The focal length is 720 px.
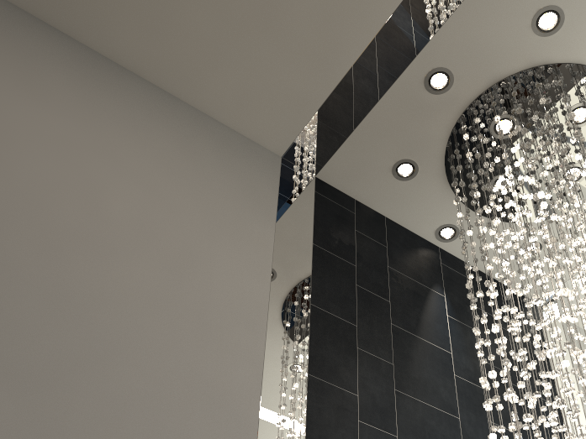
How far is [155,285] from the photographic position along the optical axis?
3919mm

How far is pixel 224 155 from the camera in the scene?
5044 mm

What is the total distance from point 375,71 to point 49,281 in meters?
2.57

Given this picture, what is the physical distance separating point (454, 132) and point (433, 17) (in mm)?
834

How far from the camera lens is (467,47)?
486 cm

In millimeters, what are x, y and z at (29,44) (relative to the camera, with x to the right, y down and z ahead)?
(-1580, -1023, 4632)

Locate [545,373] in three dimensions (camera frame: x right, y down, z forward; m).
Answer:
(1.28, 0.77, 3.61)

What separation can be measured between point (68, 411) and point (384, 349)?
7.36 ft

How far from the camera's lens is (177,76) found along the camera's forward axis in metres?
5.07

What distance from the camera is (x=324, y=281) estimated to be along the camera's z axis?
189 inches

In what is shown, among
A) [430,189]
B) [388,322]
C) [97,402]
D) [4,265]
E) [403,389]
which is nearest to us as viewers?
[97,402]

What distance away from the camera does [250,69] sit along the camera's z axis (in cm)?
501

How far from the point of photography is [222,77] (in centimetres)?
506

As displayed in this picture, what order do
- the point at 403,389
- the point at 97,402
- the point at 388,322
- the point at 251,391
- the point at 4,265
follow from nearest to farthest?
the point at 97,402
the point at 4,265
the point at 251,391
the point at 403,389
the point at 388,322

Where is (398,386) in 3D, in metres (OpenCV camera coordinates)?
(0.68, 1.06, 4.53)

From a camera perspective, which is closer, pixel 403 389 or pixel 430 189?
pixel 403 389

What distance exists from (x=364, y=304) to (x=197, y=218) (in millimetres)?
1271

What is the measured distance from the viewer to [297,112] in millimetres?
5197

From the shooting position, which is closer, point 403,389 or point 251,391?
point 251,391

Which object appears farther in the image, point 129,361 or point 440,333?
point 440,333

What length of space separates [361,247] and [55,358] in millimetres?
2613

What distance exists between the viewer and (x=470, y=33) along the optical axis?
4800 mm

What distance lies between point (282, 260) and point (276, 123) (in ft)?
3.55
